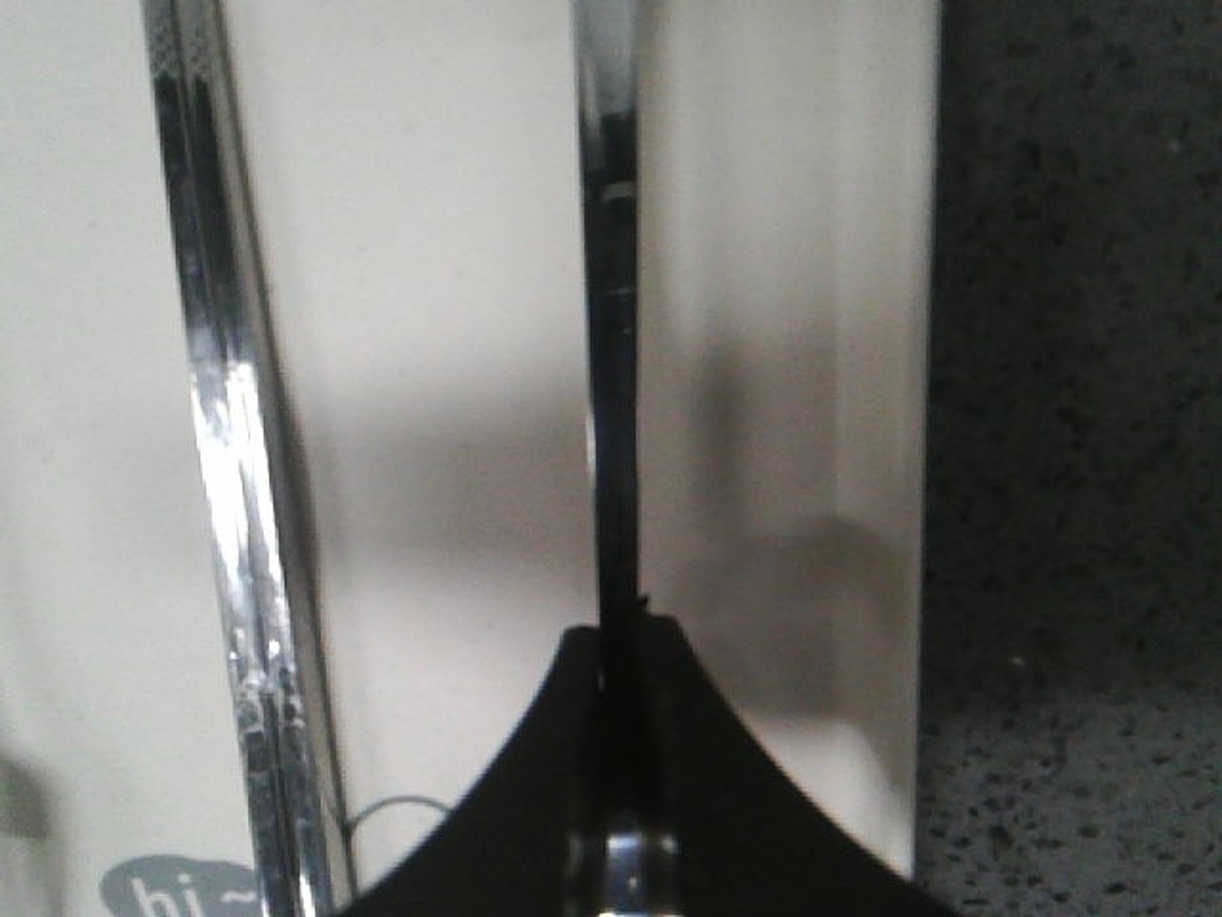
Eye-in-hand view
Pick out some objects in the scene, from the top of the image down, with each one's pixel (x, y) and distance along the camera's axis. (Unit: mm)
white tray: [413, 163]; 122 mm
silver metal chopstick: [262, 575]; 139 mm

